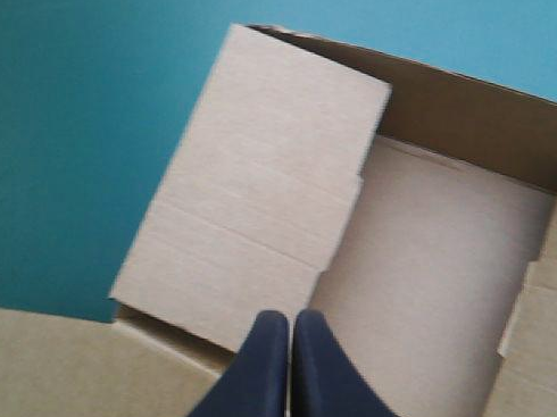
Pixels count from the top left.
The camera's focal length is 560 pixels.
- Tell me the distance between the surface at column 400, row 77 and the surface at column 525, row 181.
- 13.5cm
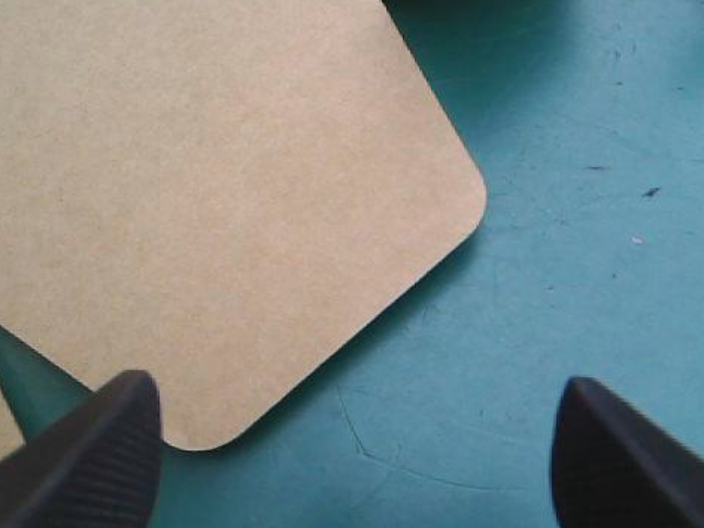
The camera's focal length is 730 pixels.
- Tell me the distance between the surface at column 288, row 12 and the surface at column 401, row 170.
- 7.9cm
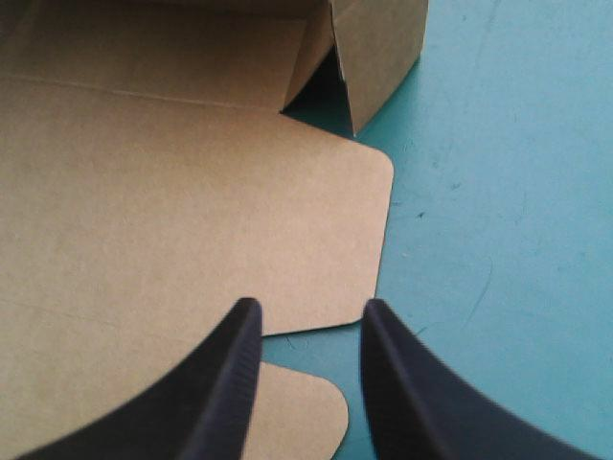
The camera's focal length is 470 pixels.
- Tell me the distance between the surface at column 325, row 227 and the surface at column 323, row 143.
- 7.0cm
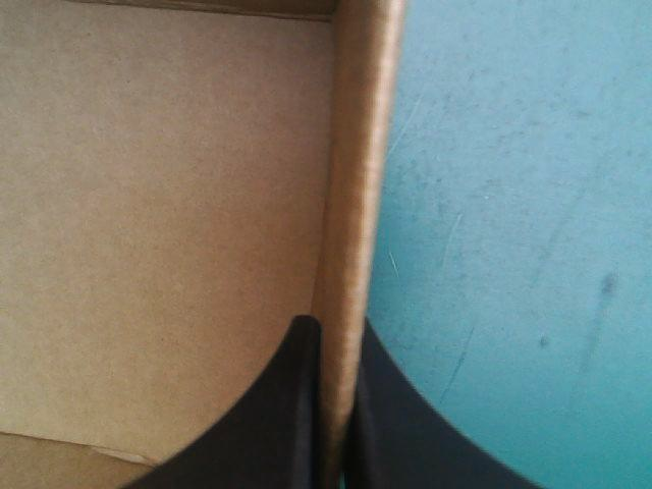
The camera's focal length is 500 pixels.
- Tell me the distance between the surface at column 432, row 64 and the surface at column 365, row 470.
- 20.0cm
